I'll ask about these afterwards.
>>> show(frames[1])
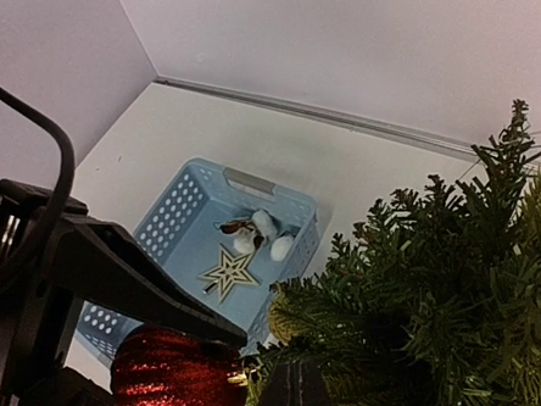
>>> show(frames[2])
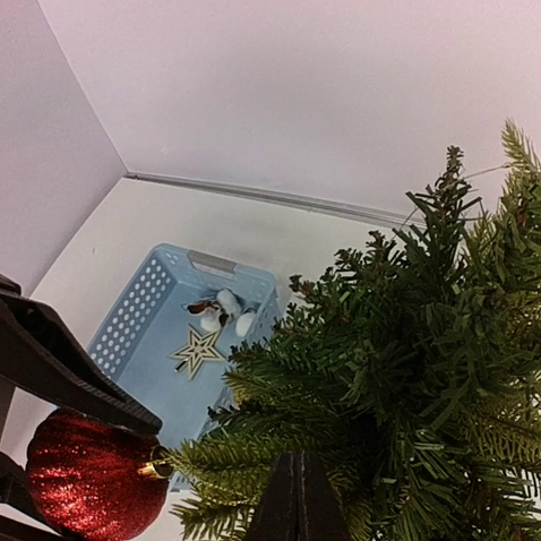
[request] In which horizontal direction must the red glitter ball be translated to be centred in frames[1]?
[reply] right
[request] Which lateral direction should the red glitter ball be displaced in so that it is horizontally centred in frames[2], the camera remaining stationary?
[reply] right
